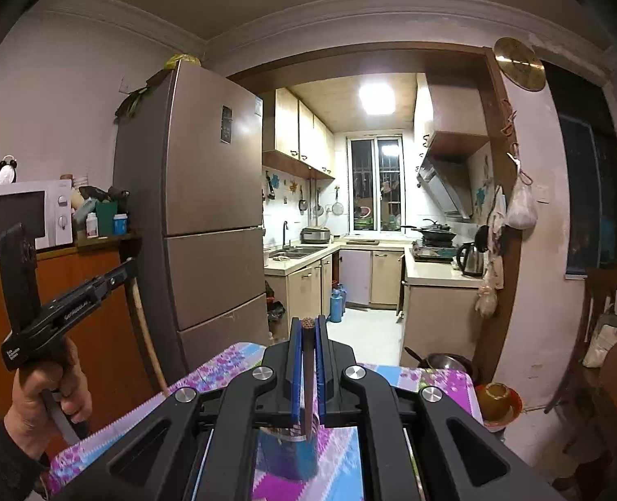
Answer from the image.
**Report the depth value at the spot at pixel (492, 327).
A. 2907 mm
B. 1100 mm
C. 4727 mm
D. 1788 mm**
B

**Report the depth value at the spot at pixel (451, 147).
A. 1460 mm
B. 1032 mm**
A

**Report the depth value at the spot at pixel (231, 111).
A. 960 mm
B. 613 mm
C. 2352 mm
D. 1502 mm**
A

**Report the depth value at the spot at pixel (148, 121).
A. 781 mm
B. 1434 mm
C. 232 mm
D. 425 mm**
A

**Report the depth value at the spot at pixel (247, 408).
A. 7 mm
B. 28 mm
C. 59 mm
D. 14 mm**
C

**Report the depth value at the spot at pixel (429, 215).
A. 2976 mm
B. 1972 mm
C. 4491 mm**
A

